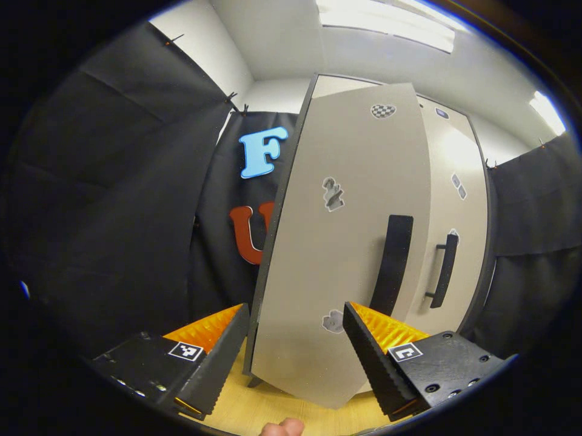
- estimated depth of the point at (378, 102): 286 millimetres
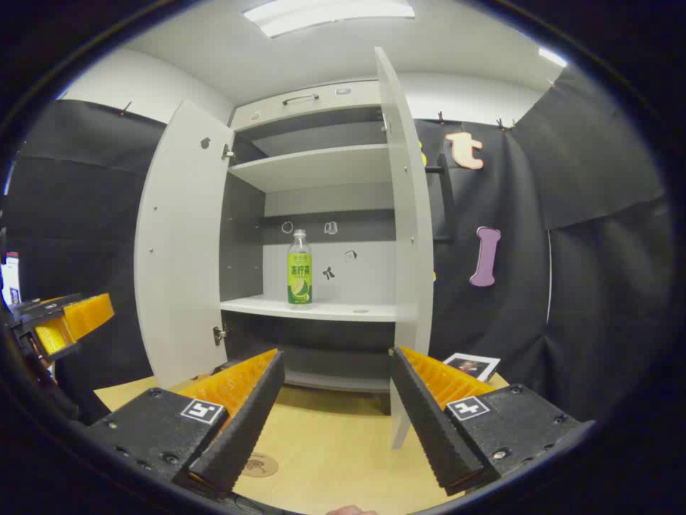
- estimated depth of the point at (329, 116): 543 millimetres
